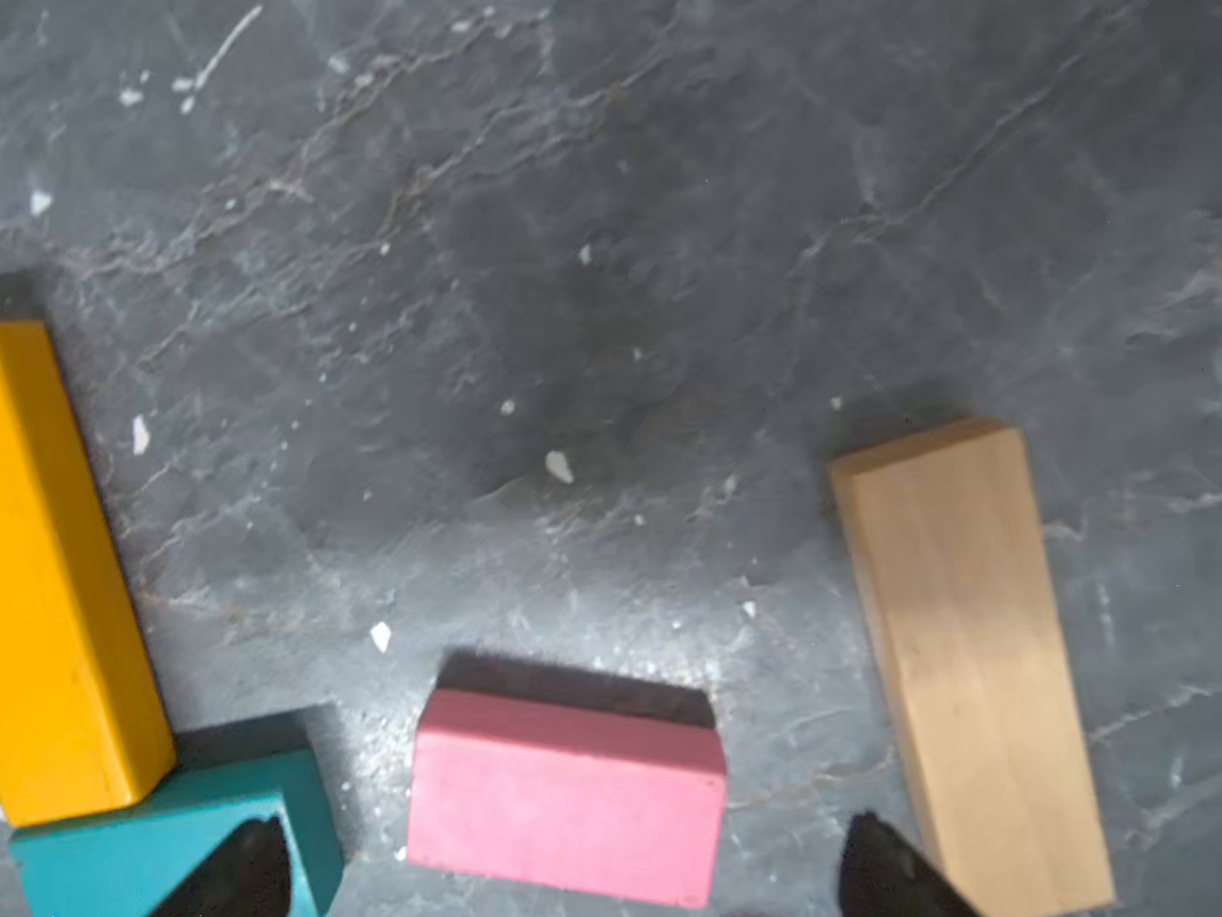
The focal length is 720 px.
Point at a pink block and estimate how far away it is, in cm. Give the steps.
Location: (573, 800)
Edge pixels: (414, 775), (721, 821)
Size in the image = √((721 - 414)² + (821 - 775)²) = 310 px
Real size ≈ 6.0 cm
Depth = focal length · real size / size in the image = 720 · 6.0 / 310 = 13.9 cm
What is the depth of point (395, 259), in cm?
13.8
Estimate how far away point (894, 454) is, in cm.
13.0
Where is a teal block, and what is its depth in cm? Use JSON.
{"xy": [104, 866], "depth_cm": 14.5}
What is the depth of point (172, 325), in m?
0.141
